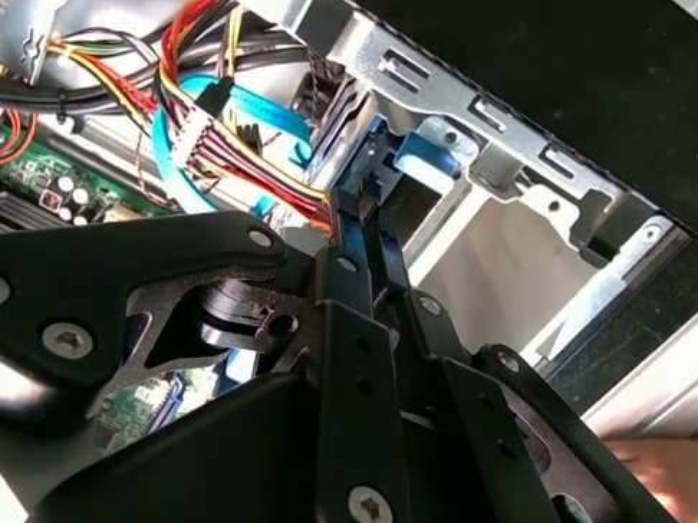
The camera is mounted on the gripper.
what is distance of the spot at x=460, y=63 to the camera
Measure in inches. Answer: 5.1 inches
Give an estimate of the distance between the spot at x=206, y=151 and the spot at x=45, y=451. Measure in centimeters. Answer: 10.5 centimeters
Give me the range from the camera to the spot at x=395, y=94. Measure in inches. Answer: 5.4 inches
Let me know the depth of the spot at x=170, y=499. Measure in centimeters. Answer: 6.1 centimeters
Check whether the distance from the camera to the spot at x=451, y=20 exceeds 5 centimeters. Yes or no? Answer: Yes
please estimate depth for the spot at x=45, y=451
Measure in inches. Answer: 2.6 inches
